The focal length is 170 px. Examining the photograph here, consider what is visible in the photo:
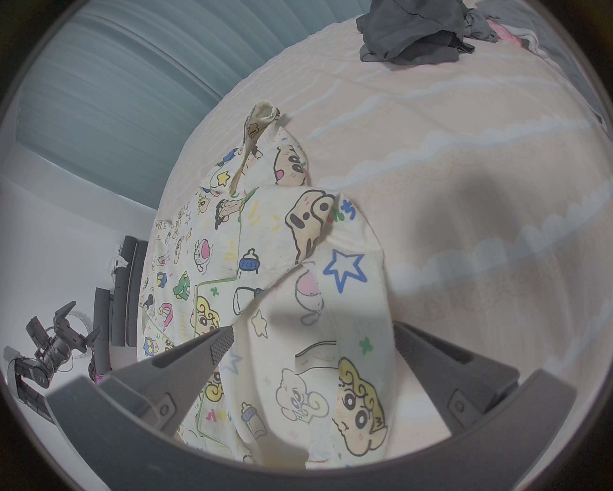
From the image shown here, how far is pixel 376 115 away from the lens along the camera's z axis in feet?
0.382

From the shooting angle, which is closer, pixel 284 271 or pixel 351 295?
pixel 351 295

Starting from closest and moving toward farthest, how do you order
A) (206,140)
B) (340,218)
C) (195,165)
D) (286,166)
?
1. (340,218)
2. (286,166)
3. (195,165)
4. (206,140)

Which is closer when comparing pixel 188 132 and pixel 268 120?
pixel 268 120

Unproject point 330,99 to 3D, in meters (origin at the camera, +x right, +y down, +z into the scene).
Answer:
(0.029, -0.176, 0.158)

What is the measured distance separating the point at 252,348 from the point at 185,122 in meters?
1.659

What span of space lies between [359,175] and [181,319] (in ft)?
0.905

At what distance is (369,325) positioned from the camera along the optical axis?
0.077 metres

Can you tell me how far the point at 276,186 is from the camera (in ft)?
0.411

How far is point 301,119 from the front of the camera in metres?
0.175

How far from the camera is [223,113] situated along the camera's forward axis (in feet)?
1.629

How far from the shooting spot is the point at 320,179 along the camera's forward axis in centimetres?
12.9

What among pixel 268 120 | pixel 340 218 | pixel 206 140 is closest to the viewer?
pixel 340 218

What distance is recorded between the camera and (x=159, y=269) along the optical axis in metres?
0.297

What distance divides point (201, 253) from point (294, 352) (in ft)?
0.587

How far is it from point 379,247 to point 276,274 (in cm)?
6.8

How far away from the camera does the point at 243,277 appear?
0.398 feet

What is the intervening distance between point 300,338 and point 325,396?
41 mm

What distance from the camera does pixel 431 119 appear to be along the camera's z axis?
90 millimetres

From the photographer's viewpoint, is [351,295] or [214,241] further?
[214,241]

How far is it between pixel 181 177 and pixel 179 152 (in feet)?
3.928

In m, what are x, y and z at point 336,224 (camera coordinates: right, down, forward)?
(0.018, -0.012, 0.098)

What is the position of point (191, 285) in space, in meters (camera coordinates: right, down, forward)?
(-0.159, 0.055, 0.196)
